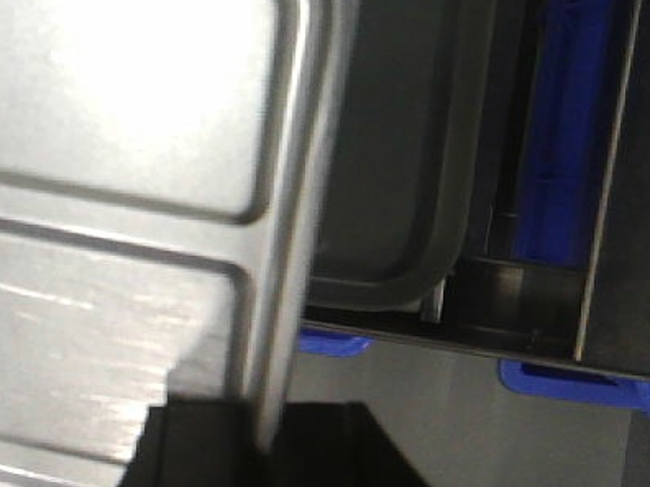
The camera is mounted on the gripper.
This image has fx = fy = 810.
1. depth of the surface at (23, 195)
Around 11.8 cm.
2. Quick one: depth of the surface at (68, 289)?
12.0 cm from the camera.
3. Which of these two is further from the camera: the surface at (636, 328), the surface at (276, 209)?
The surface at (636, 328) is farther.
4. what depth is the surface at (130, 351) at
It's about 12.1 cm away.
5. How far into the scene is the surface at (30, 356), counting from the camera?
It's roughly 12.4 cm from the lens.
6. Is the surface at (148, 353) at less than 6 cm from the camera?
No
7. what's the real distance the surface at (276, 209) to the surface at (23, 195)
~3.8 cm
